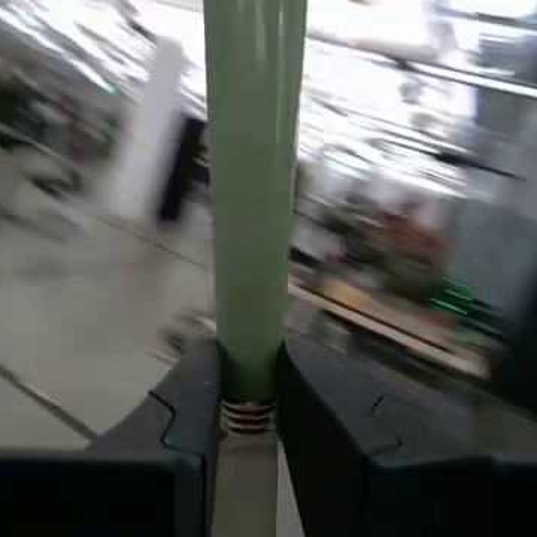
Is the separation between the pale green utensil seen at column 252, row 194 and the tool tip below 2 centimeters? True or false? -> False
